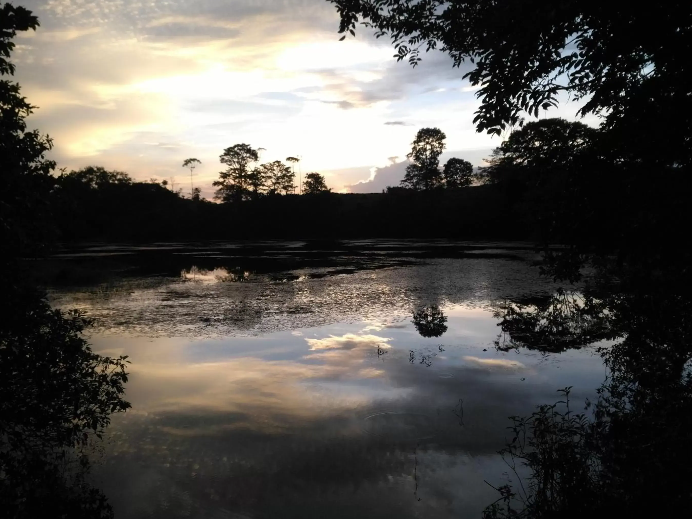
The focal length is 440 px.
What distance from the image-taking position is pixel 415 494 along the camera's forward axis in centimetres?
595

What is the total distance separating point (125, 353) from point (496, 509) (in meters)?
10.2

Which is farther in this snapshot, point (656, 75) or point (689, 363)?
point (689, 363)

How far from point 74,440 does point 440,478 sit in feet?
19.3

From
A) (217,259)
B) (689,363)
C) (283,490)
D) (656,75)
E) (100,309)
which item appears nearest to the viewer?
(656,75)

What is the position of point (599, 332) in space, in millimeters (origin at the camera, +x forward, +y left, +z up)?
(13399, -7556, -2179)

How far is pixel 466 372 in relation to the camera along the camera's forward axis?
10466 millimetres

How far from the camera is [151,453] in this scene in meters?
7.00

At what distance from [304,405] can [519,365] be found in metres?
5.48

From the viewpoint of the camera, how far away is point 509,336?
528 inches

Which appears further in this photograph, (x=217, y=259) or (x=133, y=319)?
(x=217, y=259)

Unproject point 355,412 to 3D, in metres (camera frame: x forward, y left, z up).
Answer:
(8.41, -0.18, -2.89)

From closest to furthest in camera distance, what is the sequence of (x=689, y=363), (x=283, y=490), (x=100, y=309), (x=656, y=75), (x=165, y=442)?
(x=656, y=75) → (x=283, y=490) → (x=165, y=442) → (x=689, y=363) → (x=100, y=309)

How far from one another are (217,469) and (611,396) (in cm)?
723

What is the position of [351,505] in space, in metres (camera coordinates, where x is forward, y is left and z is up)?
(5.75, -0.07, -3.17)

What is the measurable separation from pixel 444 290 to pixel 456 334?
7.39 m

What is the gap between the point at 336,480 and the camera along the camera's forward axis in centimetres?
627

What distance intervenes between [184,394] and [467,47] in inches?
332

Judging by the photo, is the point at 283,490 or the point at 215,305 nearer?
the point at 283,490

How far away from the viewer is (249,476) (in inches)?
250

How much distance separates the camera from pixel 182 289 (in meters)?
22.2

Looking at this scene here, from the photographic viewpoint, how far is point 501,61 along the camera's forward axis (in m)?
4.53

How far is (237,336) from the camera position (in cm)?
1376
